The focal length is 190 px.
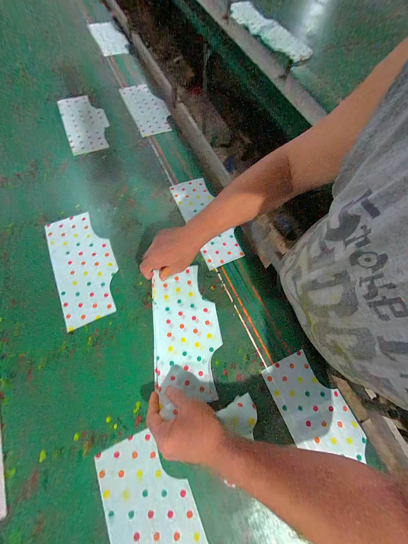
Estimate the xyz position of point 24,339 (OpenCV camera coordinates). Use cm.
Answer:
(-38.1, 14.2, 41.2)

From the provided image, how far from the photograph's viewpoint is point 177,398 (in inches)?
14.13

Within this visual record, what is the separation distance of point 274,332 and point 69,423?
44.0 centimetres

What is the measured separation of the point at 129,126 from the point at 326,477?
0.978 meters

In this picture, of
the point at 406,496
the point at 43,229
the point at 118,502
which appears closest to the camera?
the point at 406,496

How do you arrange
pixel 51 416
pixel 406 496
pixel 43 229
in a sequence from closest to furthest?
pixel 406 496
pixel 51 416
pixel 43 229

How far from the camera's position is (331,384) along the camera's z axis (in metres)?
0.414

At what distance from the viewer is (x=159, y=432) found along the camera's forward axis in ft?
1.008

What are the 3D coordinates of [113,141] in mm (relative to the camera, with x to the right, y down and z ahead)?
(-307, -444, 661)

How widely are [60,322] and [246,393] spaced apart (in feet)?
1.374

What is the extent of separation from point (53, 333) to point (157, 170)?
504 mm

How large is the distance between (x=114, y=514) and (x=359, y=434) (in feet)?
1.524

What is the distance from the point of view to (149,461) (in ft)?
1.127

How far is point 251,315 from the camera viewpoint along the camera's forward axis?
452mm

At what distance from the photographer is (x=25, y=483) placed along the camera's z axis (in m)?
0.326

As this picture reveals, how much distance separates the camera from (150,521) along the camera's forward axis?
0.320 metres

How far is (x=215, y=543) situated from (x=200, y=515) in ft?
0.136

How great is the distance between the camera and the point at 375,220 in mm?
215

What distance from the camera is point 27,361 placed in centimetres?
39.3

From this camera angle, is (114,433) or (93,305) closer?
(114,433)

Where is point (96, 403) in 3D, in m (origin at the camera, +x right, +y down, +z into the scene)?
(-0.205, 0.251, 0.371)

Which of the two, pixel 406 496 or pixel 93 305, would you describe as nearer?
pixel 406 496

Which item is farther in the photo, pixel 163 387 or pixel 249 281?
pixel 249 281
